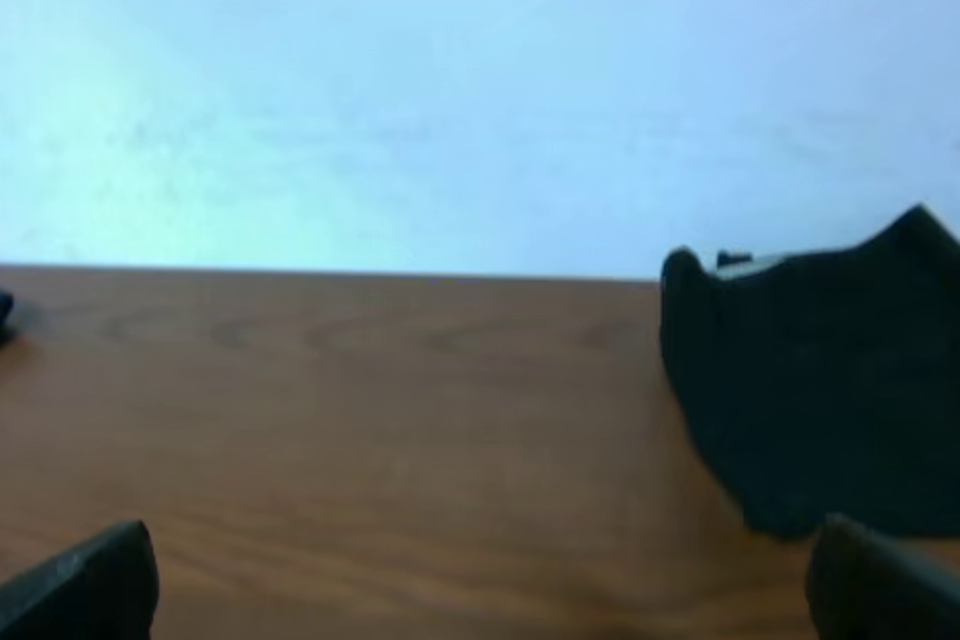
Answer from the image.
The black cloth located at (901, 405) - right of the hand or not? Yes.
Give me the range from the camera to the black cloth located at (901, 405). ~16.7 in.
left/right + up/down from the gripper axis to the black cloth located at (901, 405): Right: 10.7 in; down: 5.9 in.
